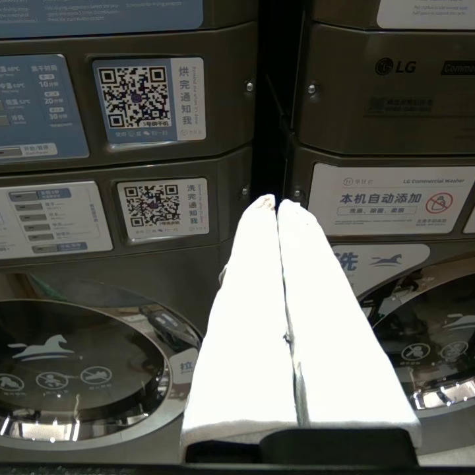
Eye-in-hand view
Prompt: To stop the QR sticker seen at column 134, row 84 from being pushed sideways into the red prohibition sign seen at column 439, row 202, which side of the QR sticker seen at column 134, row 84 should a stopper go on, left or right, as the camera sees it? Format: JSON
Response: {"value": "right"}

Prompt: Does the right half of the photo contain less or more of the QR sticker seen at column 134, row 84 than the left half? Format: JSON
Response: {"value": "less"}

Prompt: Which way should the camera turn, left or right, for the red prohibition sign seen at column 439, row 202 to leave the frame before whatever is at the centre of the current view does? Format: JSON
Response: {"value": "left"}

